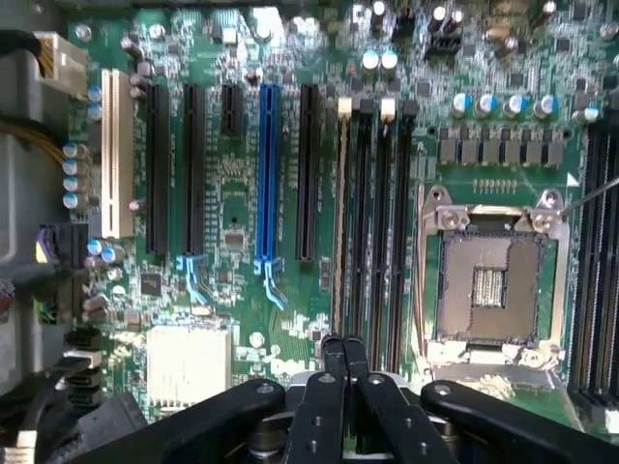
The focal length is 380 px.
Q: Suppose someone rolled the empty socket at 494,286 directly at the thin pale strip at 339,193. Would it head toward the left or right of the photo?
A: left
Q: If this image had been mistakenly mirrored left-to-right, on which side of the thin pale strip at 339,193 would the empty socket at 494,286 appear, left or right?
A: left
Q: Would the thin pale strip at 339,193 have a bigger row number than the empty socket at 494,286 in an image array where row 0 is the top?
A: no
